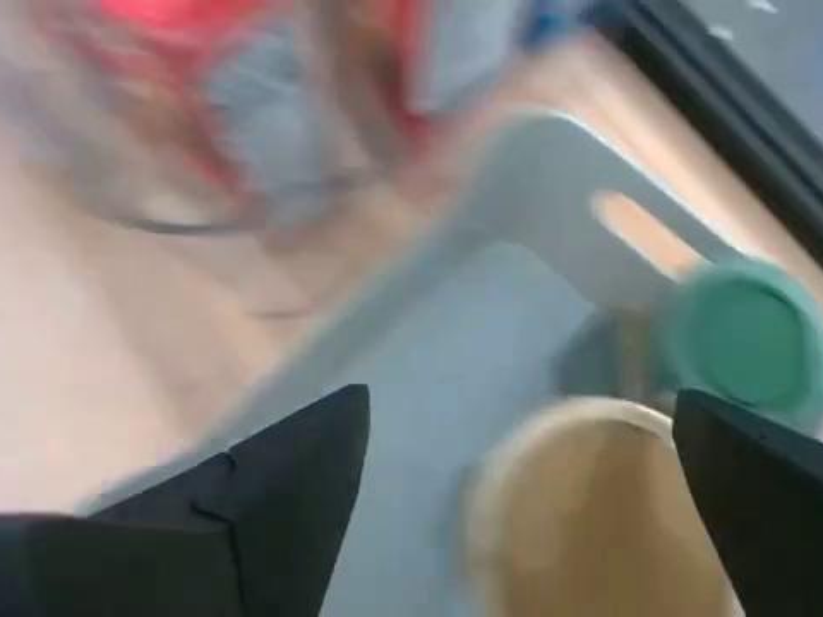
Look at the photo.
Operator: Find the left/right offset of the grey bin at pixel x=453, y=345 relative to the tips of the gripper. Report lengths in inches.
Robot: For the grey bin at pixel x=453, y=345: 0.9 in to the left.
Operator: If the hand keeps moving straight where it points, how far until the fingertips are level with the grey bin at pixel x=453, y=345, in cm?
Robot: Around 11.7 cm to go.
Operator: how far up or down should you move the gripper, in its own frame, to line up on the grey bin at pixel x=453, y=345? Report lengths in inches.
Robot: The up/down offset of the grey bin at pixel x=453, y=345 from the tool axis, in gripper coordinates, is 1.5 in down.
